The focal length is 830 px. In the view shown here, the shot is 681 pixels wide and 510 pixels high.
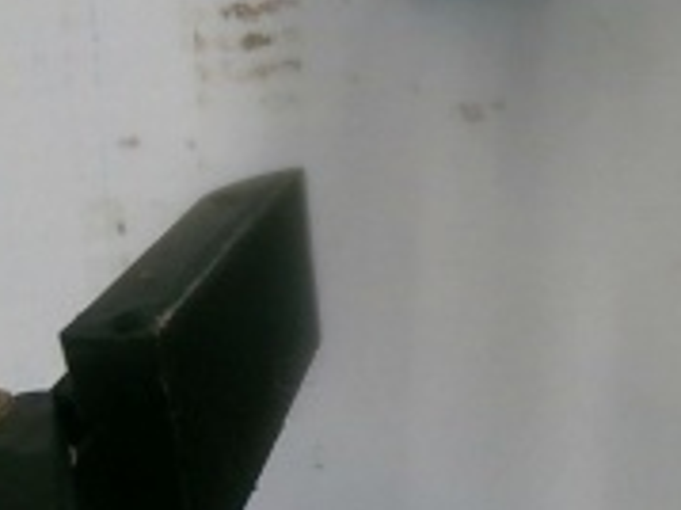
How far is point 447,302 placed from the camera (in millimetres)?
302

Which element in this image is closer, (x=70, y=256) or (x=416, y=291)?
(x=416, y=291)

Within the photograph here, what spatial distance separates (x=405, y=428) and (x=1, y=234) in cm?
16.8

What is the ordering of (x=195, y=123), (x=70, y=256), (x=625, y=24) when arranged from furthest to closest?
(x=70, y=256)
(x=195, y=123)
(x=625, y=24)

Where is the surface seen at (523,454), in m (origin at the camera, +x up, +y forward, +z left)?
(-0.074, 0.305, -0.068)

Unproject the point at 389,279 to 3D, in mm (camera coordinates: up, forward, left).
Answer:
(-9, 306, -19)

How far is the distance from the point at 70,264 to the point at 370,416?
0.126 metres

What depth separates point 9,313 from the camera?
35.0 centimetres

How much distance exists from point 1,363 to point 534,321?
0.206m

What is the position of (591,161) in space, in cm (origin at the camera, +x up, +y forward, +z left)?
(3.2, 27.7, -8.7)

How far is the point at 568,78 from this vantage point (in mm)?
274

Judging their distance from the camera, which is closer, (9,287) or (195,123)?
(195,123)

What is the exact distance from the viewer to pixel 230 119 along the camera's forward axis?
1.018 feet

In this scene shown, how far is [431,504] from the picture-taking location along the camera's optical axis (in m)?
0.319

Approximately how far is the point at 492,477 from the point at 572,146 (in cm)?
12.7

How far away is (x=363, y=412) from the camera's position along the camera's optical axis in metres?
0.319

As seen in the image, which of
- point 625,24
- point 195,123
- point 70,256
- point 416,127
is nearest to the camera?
point 625,24

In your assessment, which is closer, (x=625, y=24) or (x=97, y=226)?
(x=625, y=24)

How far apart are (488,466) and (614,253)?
93 millimetres

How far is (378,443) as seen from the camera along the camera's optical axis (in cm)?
31.9

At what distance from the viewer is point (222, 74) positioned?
1.009ft

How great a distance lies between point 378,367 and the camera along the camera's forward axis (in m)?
0.314

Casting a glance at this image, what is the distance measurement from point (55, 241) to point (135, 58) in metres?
0.076
